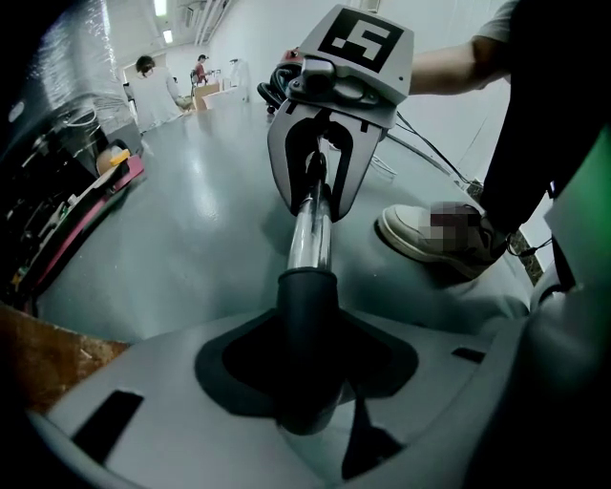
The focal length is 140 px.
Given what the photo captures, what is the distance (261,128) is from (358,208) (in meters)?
0.597

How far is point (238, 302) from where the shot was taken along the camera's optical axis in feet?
0.523

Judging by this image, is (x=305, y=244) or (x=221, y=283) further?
(x=221, y=283)

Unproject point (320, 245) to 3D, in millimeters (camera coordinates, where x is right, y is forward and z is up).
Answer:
(11, 107, -3)

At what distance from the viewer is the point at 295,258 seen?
0.103 metres

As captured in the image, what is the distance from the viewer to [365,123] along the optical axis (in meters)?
0.105

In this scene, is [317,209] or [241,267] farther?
[241,267]

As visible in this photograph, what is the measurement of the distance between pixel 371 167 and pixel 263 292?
469mm

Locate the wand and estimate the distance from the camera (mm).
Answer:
(311,233), 111 mm

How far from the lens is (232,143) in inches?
16.47

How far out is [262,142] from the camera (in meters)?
0.431

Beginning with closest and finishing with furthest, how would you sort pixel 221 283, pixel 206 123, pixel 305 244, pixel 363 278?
pixel 305 244
pixel 221 283
pixel 363 278
pixel 206 123

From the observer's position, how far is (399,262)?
220mm

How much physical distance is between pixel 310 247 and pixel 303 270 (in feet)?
0.062

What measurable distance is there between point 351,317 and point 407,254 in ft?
0.687

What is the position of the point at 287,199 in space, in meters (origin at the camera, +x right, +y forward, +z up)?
(-0.017, 0.137, 0.042)

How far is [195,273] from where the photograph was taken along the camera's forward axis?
17.0 centimetres

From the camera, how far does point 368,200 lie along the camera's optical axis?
0.304 meters
